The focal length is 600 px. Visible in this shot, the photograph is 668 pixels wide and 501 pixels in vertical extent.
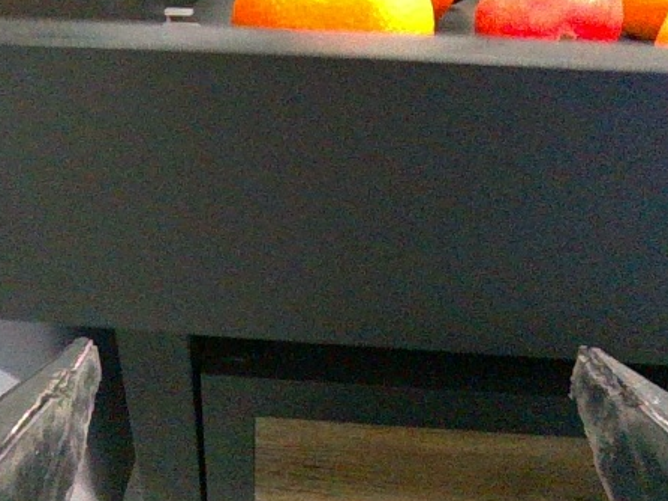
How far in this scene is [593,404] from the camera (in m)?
0.098

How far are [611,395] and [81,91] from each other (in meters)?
0.127

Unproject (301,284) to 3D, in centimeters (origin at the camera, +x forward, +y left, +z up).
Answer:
(17.4, 1.0, -1.0)

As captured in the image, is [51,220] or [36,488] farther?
[51,220]

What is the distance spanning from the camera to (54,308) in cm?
17.5

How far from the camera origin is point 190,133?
0.481ft

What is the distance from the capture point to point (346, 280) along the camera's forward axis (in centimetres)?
17.4

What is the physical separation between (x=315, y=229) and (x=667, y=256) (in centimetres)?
9.6

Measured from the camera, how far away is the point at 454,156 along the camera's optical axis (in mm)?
153

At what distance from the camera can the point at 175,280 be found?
0.563ft

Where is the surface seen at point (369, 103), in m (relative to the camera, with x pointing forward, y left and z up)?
(0.145, -0.008, 0.036)

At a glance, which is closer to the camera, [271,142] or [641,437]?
[641,437]

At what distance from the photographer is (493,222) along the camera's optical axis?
164 millimetres

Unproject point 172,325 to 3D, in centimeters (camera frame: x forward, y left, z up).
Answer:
(18.1, 4.9, -2.3)

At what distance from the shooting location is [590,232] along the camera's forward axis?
166mm

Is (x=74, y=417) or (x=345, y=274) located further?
(x=345, y=274)

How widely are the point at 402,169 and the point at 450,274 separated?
0.037 meters

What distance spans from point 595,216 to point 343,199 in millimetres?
66

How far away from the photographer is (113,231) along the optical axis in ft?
0.529

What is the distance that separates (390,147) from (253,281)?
5.6cm

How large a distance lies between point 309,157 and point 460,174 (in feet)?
0.128
